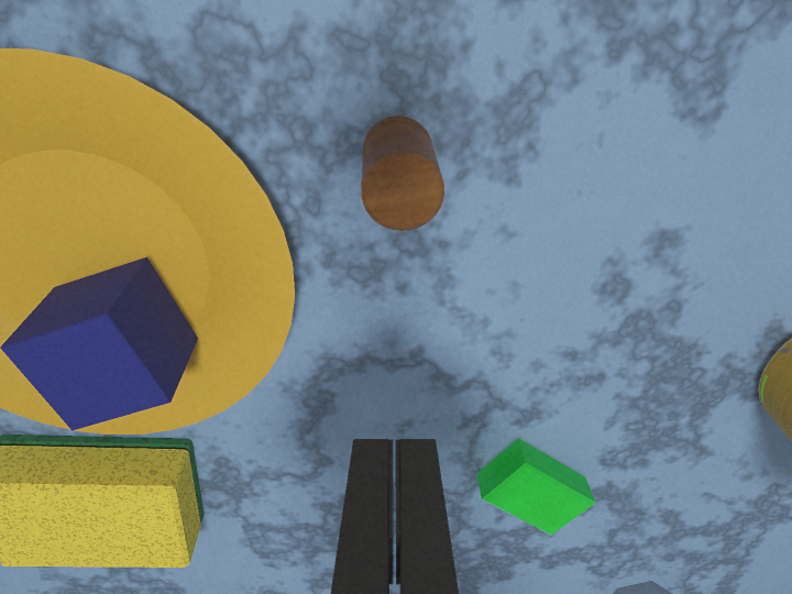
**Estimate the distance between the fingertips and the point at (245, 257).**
The point at (245, 257) is 4 inches away.

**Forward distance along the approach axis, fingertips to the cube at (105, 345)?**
2 inches forward.

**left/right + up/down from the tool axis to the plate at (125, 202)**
You'd go 4 inches left and 1 inch up.

